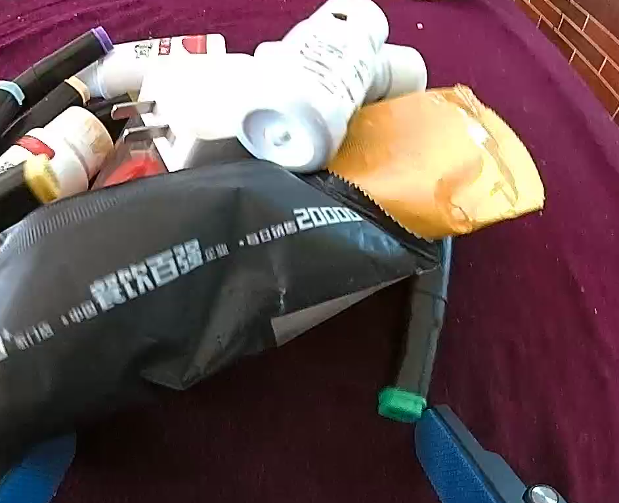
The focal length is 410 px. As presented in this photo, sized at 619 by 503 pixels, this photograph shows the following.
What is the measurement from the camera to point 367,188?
0.385 feet

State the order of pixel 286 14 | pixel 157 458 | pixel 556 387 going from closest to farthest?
1. pixel 157 458
2. pixel 556 387
3. pixel 286 14

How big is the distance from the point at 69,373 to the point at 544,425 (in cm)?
14.0

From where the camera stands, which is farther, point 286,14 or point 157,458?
point 286,14

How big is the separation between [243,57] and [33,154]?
91 mm

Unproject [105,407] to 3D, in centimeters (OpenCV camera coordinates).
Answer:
(-4.0, 3.1, 6.9)

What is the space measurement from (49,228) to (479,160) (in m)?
0.12

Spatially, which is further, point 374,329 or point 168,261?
point 374,329

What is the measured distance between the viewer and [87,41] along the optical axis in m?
0.14

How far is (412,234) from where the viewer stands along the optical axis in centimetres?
10.9

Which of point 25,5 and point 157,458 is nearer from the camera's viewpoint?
point 157,458

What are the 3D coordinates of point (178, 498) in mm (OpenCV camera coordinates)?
(-33, 64, 87)

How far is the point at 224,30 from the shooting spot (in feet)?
0.73

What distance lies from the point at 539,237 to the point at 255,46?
0.18 m

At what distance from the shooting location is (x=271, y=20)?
0.24 meters

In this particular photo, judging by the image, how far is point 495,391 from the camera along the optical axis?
0.12 meters

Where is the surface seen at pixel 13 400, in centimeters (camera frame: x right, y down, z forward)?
(-5.4, 2.7, 5.6)

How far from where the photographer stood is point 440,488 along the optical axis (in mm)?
86

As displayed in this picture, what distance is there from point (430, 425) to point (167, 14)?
28.4 cm

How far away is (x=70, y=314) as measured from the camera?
0.06m

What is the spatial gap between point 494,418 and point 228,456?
8.3 centimetres

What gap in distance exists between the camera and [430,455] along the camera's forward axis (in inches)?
3.73

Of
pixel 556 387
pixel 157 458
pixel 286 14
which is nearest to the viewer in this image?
pixel 157 458
